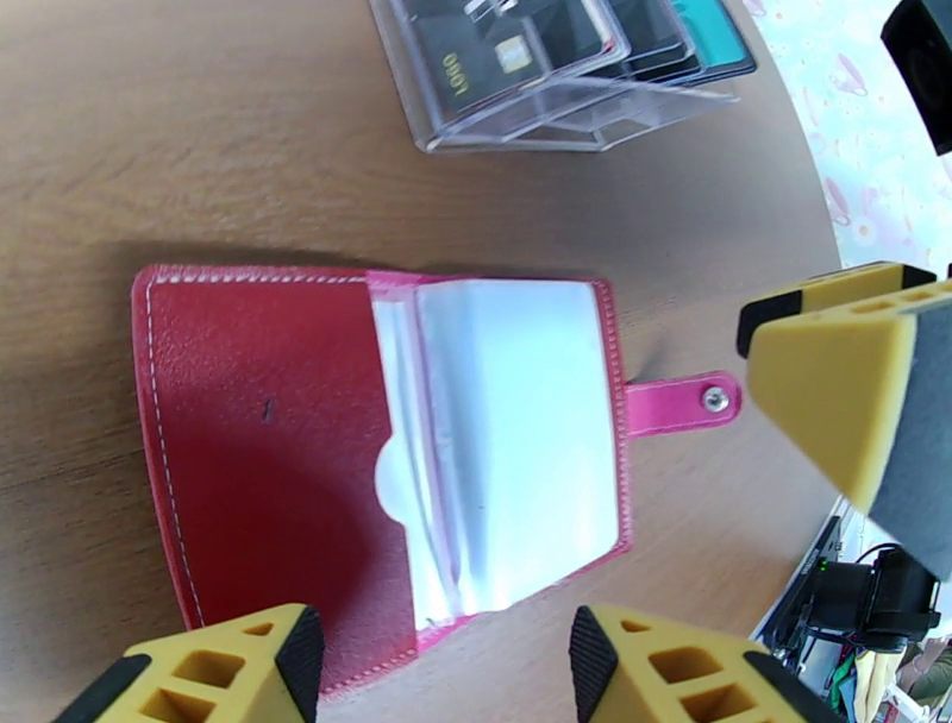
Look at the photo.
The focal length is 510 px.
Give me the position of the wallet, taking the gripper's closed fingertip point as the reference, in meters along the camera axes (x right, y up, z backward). (-0.018, 0.030, -0.032)
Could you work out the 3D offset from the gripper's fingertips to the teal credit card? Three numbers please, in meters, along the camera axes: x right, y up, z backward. (0.095, 0.163, -0.040)
